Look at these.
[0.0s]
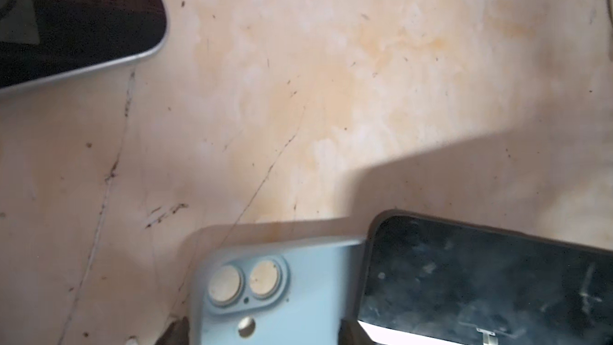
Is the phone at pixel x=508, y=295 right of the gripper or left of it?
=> Right.
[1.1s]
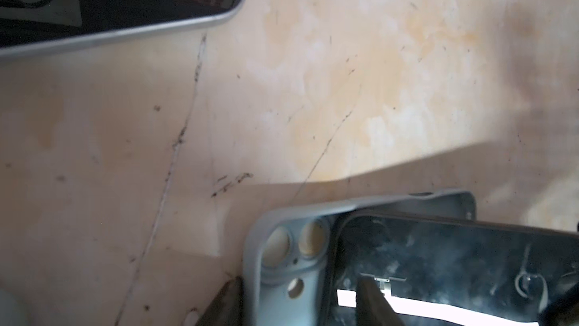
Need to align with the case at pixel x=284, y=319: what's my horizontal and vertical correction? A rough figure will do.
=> Left: 5 mm, then down: 14 mm.
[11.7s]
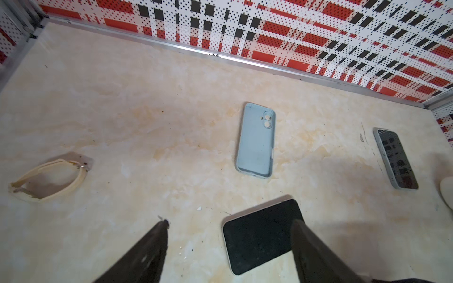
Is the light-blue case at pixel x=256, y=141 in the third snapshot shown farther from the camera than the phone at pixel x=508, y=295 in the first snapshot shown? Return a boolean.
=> True
